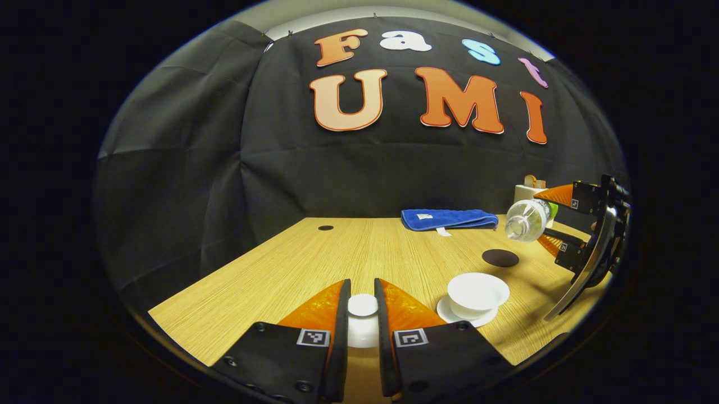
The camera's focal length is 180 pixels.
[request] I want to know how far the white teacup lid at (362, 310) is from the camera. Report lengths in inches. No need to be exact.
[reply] 4 inches
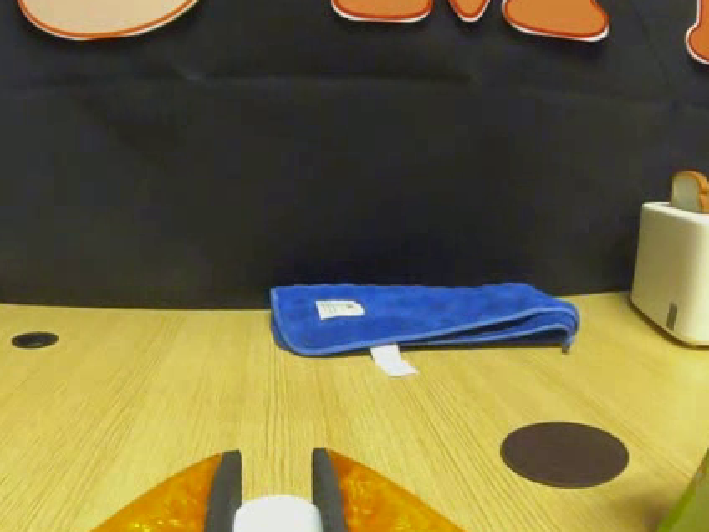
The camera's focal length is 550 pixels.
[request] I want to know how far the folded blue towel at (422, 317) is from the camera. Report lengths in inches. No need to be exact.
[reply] 23 inches
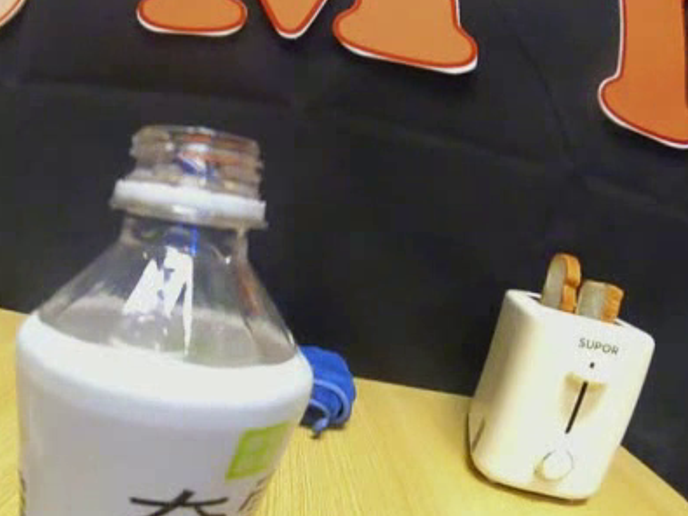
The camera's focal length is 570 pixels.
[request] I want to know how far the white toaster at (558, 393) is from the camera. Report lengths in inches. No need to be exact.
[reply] 15 inches
